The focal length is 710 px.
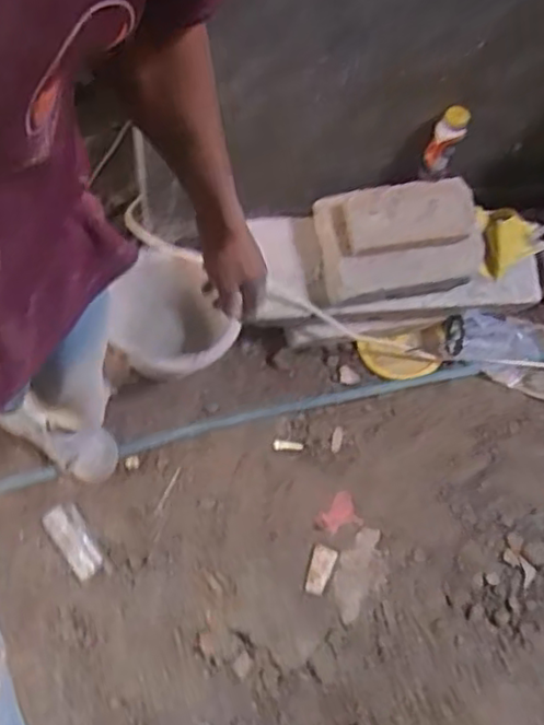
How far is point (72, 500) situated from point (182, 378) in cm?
31.1

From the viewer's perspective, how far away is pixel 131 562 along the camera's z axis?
126.7 cm

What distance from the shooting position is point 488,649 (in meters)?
1.29

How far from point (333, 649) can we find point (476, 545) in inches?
13.70

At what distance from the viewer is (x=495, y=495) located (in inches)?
56.22

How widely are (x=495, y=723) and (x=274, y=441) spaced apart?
2.078ft

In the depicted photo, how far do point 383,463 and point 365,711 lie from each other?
459 mm

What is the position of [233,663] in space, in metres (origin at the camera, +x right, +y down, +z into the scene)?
(-0.065, 0.509, 1.203)

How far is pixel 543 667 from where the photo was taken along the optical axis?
1292 mm

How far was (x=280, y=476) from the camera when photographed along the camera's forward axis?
4.578 feet

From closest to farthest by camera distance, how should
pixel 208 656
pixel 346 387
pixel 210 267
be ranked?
1. pixel 210 267
2. pixel 208 656
3. pixel 346 387

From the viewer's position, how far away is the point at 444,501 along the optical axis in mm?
1405

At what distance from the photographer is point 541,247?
158.5 cm

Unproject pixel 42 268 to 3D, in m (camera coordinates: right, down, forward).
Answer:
(-0.153, -0.063, 0.474)

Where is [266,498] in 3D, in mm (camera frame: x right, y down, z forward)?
(-11, 261, 1370)

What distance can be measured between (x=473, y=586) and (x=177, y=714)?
1.894ft

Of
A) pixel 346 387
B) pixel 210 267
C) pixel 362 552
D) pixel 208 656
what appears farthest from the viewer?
pixel 346 387

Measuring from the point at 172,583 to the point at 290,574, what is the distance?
0.21 metres

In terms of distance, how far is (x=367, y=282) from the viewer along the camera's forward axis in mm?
1366

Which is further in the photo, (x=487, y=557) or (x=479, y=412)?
(x=479, y=412)

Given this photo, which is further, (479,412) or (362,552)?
(479,412)

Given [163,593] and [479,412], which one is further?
[479,412]

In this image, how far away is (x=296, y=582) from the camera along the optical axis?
4.209 ft
